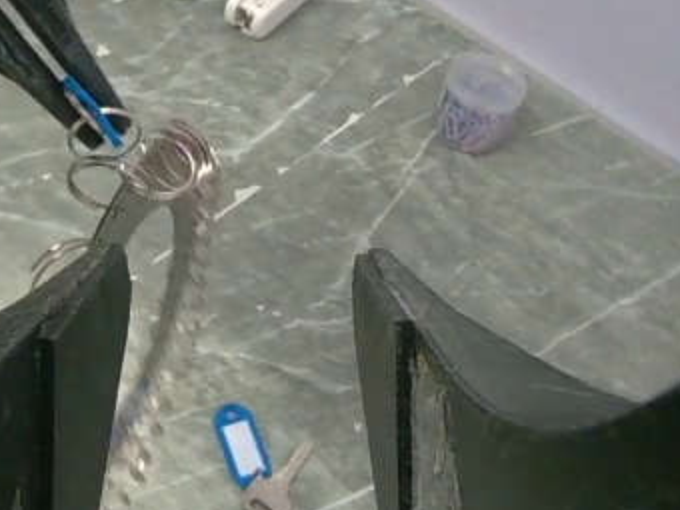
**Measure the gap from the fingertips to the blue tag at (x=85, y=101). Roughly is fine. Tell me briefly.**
Around 0.07 m to the blue tag at (x=85, y=101).

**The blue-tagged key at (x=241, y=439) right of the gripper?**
no

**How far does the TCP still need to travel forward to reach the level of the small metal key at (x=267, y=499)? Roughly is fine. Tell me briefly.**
Close to 0.04 m.

